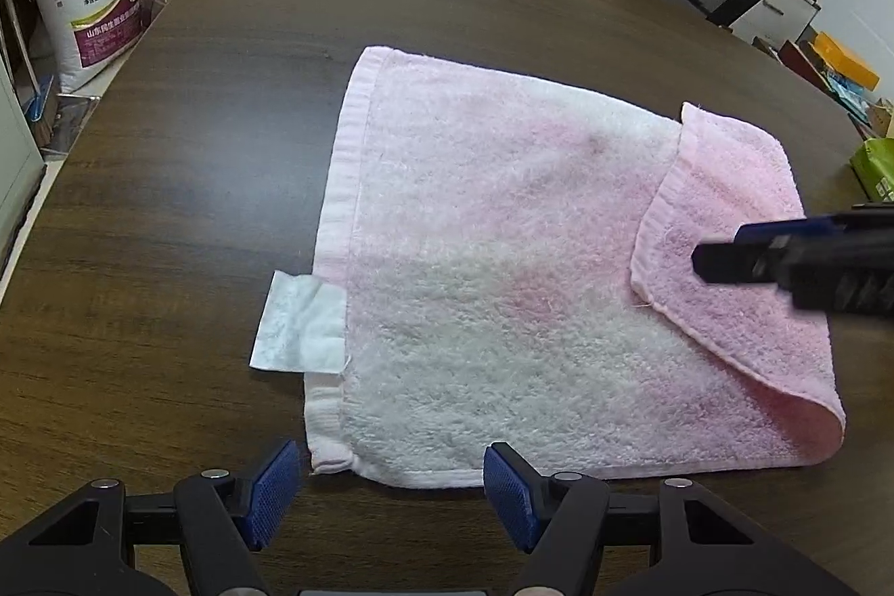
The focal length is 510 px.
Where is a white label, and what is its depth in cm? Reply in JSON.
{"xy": [301, 327], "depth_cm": 18.4}
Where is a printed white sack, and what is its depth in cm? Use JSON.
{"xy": [91, 5], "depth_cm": 99.6}
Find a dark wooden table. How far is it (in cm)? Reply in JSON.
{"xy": [227, 147], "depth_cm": 22.6}
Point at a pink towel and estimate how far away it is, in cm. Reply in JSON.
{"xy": [497, 283], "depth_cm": 21.3}
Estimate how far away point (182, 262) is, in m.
0.194
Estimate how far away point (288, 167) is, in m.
0.226
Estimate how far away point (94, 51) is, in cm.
111.1
